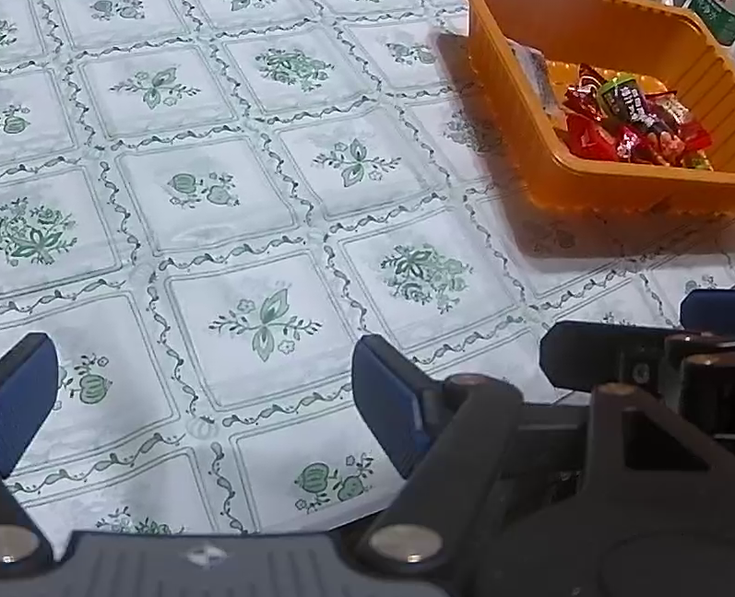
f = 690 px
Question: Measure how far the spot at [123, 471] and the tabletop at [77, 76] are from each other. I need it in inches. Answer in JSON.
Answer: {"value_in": 10.0}

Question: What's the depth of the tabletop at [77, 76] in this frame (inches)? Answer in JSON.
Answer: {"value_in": 15.2}

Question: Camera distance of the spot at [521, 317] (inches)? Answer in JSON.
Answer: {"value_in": 15.4}

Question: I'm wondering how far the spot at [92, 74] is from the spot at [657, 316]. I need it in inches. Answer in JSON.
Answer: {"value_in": 15.7}

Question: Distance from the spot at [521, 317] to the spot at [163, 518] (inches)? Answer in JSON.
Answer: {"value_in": 8.8}

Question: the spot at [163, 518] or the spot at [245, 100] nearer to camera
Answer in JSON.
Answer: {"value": "spot at [163, 518]"}

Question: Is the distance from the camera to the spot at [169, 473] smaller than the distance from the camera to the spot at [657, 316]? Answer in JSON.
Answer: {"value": true}

